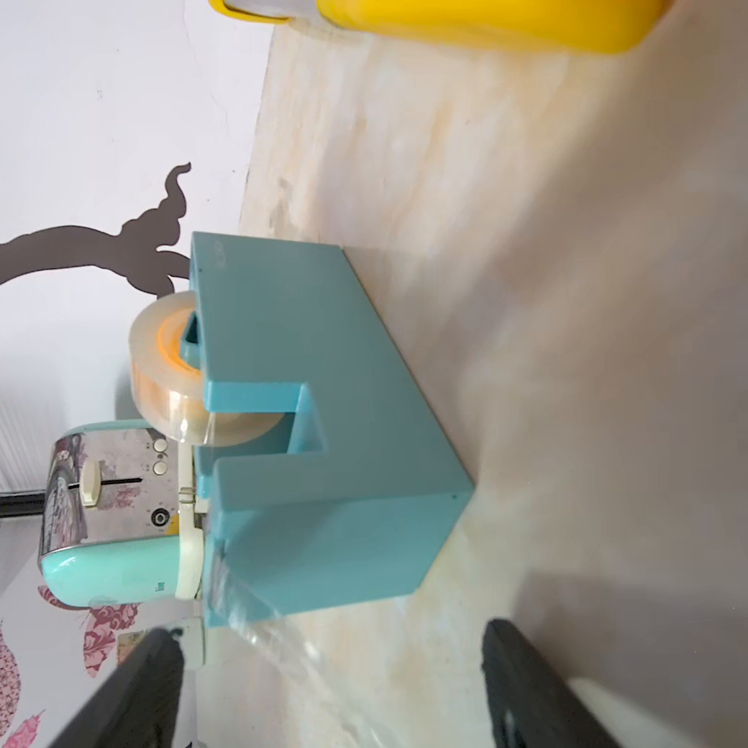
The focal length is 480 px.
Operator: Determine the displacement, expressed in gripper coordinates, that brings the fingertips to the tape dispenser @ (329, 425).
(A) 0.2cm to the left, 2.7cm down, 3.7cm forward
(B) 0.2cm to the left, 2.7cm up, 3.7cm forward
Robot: (B)
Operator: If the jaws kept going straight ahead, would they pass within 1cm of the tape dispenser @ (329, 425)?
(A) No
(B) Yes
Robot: (A)
